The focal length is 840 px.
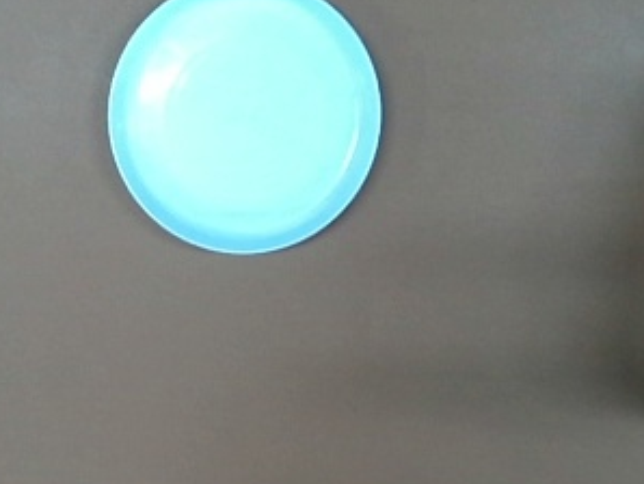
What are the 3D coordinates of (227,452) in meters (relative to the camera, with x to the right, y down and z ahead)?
(-0.071, 0.159, 0.619)

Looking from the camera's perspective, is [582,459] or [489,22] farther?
[582,459]

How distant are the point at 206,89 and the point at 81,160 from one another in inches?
4.04

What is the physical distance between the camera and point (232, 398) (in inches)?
24.18

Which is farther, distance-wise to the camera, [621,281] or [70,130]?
[621,281]

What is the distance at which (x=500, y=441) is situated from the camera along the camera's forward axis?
2.074 feet

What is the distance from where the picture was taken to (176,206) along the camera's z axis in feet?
1.92

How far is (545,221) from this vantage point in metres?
0.61

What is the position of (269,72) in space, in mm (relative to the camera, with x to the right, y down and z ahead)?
(-38, -115, 580)

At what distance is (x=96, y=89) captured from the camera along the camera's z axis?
58.1cm

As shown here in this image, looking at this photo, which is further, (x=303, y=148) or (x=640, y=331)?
(x=640, y=331)

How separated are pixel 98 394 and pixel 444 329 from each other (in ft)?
0.85

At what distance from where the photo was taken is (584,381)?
63.1cm

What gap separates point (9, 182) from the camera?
22.98 inches

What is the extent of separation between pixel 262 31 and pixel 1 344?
0.29 metres

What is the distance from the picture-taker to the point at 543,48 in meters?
0.60

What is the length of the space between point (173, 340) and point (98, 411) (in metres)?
0.08

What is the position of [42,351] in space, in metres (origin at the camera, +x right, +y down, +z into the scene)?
(-0.208, 0.081, 0.600)

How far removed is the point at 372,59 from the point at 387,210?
0.342 ft

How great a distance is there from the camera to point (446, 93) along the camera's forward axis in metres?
0.60

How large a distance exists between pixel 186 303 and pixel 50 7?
0.23 meters
